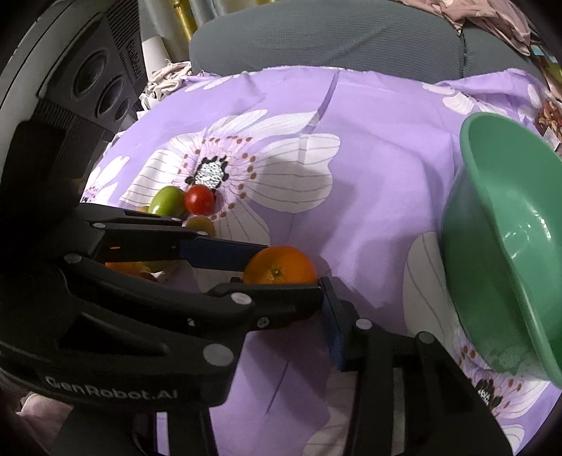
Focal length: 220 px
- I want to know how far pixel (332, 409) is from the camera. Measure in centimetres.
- 7.7 centimetres
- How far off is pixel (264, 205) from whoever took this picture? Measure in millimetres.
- 176 millimetres
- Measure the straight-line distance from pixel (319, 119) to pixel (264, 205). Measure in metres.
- 0.117 metres
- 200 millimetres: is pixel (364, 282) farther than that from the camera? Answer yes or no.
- no
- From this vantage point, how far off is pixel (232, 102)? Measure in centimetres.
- 28.7 centimetres
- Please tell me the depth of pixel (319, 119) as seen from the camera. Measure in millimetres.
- 208 millimetres
